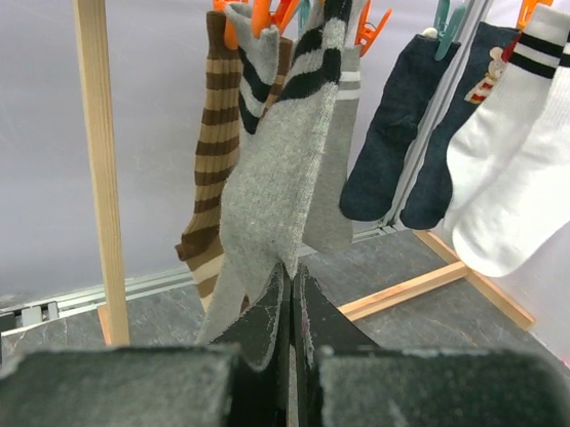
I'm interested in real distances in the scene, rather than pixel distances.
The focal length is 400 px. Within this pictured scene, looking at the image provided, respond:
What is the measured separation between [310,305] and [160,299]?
505 millimetres

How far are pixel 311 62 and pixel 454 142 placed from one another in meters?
0.315

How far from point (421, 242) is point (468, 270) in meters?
0.109

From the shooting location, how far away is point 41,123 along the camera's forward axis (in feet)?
1.462

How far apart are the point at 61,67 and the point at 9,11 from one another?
0.060 metres

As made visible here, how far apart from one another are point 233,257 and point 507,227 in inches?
13.22

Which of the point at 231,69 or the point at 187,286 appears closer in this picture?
the point at 231,69

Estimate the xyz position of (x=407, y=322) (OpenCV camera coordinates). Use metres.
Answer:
(0.189, 0.169, 0.608)

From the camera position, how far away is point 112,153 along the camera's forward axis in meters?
0.247

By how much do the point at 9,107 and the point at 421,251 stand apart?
670 millimetres

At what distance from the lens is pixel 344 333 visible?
8.4 cm

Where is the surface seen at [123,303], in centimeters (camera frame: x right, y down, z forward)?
(-12.9, 7.2, 32.4)

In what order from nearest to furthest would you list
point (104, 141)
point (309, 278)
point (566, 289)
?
1. point (309, 278)
2. point (104, 141)
3. point (566, 289)

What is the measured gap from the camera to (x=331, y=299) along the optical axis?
24.44 inches

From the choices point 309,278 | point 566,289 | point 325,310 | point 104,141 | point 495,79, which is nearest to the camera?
point 325,310

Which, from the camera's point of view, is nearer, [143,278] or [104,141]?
[104,141]

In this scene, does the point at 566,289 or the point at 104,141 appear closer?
the point at 104,141

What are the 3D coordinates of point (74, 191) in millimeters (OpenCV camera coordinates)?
(-262, -27, 507)

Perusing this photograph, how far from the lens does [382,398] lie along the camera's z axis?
31 mm

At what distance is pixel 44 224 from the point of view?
1.684ft

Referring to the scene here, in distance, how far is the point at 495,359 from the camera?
0.108 ft

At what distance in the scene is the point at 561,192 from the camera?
1.192 feet

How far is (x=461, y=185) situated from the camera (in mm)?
415
